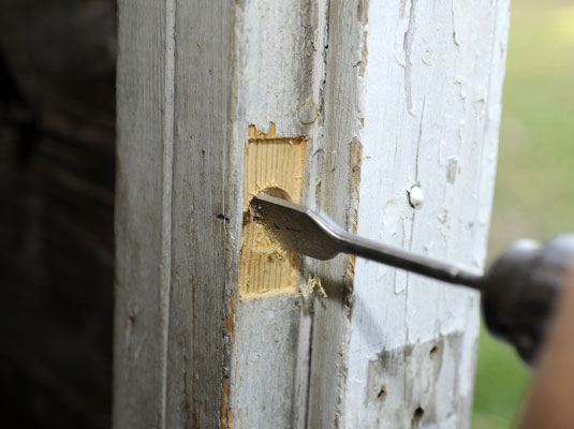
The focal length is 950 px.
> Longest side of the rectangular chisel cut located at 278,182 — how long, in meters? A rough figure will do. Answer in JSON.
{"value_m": 0.07}
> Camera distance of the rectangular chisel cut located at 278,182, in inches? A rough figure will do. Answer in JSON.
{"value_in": 15}
